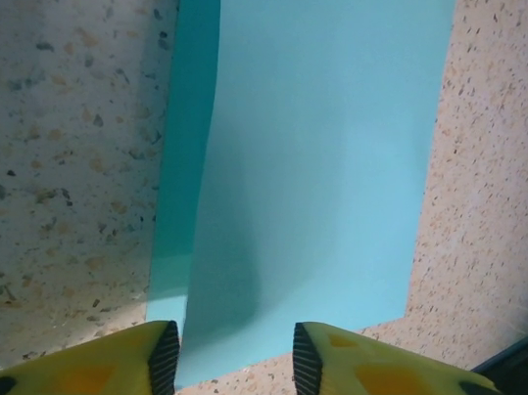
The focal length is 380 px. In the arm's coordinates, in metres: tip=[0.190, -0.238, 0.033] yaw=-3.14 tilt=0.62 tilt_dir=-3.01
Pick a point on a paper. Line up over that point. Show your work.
Paper: at (331, 58)
Going straight down, the gripper lands at: (197, 300)
Gap right in the picture ≈ 0.046 m
Gap up in the picture ≈ 0.063 m
Picture right, in the arm's axes = (cos(yaw), sin(yaw)) = (cos(-3.14), sin(-3.14)) = (-1.000, -0.002)
Picture up, in the arm's axes = (-sin(yaw), cos(yaw)) = (0.002, -1.000)
Move = gap right × picture right + gap up × picture up = 0.046 × (-1.000, -0.002) + 0.063 × (0.002, -1.000) = (-0.046, -0.063) m
New position = tip + move = (0.190, -0.238) + (-0.046, -0.063) = (0.144, -0.301) m
Distance to move = √((-0.046)² + (-0.063)²) = 0.078 m
Already lined up (within 0.02 m)? 0.078 ≥ 0.02, so no
